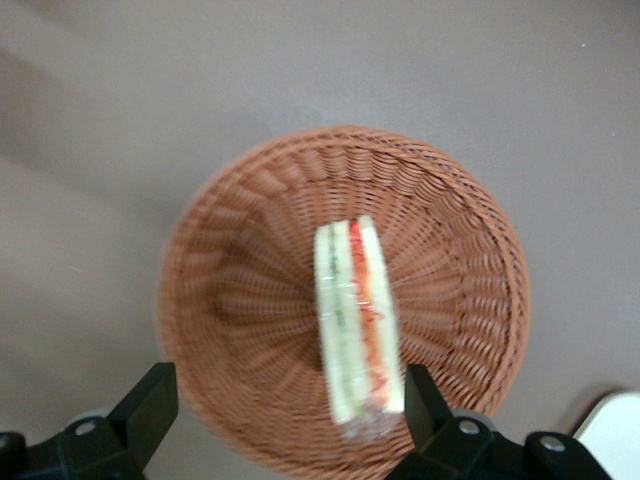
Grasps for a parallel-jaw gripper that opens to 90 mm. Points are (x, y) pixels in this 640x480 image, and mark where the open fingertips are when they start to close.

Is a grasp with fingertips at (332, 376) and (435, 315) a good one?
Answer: No

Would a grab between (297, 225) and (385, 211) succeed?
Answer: No

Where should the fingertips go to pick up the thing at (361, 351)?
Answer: [[304, 313], [404, 299]]

